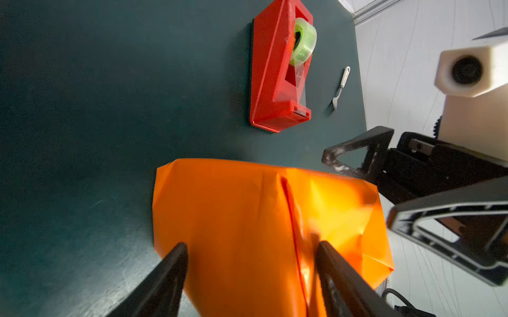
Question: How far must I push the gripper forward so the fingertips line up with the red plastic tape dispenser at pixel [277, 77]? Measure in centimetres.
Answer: approx. 17.0cm

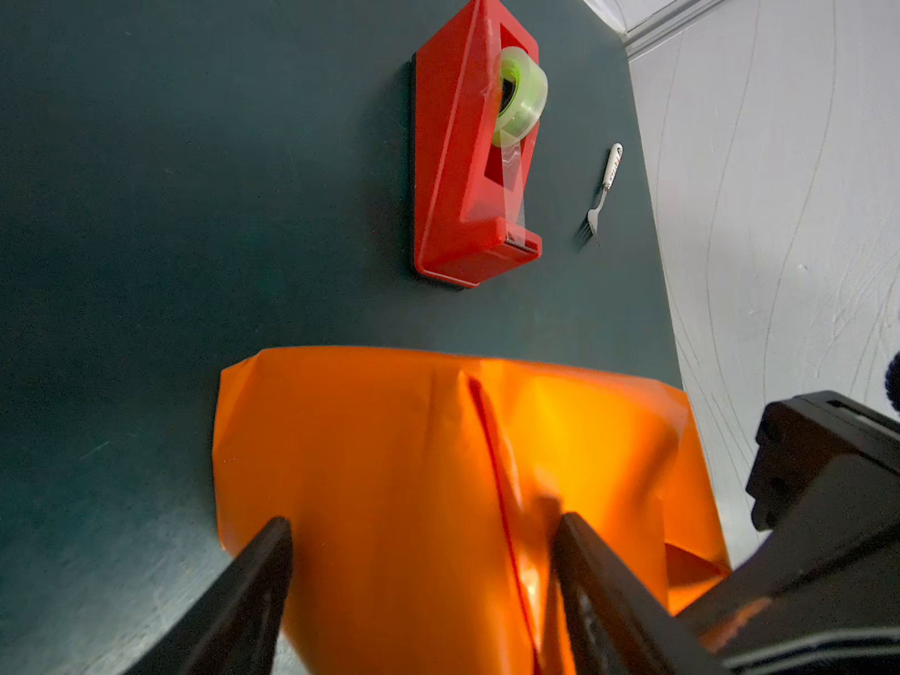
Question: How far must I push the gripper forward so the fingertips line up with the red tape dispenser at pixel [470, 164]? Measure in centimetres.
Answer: approx. 17.4cm

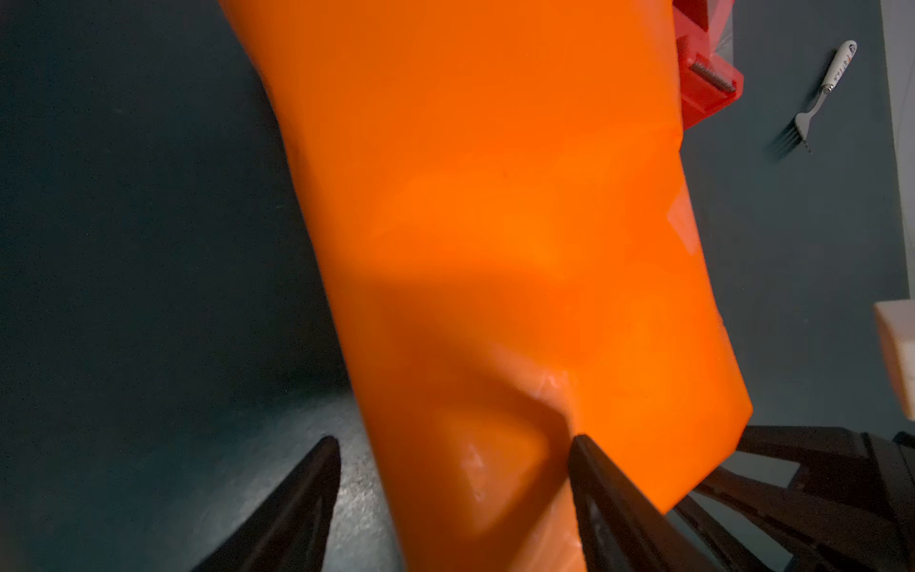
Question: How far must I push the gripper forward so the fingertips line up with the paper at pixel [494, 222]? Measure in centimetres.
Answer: approx. 1.4cm

